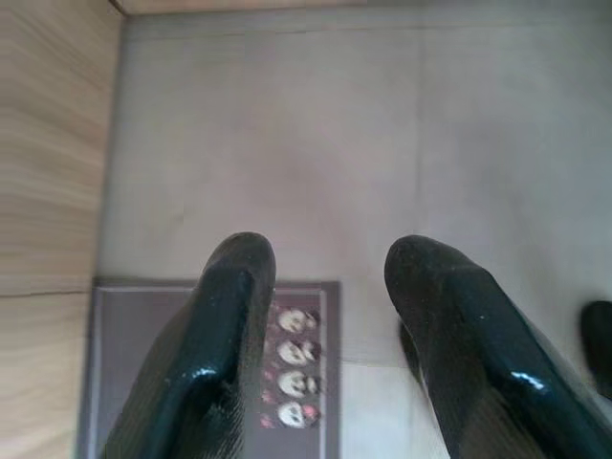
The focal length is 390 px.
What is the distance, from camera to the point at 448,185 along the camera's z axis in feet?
2.011

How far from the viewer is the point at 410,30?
2.162 ft

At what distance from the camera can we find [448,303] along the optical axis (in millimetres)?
68

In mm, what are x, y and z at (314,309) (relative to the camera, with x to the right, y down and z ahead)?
(7, 130, 613)

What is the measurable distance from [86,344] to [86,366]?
0.037m

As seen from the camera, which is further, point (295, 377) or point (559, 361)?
point (295, 377)

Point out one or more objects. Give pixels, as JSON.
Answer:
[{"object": "floor mat", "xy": [134, 346]}]

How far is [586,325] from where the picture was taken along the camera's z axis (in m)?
0.548

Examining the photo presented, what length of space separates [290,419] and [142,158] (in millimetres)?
544

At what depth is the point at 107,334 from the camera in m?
0.671

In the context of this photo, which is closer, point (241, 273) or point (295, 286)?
point (241, 273)

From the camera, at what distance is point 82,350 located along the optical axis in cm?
67.8

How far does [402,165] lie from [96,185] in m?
0.574

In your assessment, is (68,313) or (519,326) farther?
(68,313)

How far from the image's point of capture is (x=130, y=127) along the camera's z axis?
75.3 centimetres

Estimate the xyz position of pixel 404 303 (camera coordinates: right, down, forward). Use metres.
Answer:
(0.023, 0.018, 0.093)

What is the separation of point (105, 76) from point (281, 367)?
0.644 metres

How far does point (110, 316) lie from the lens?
678 millimetres
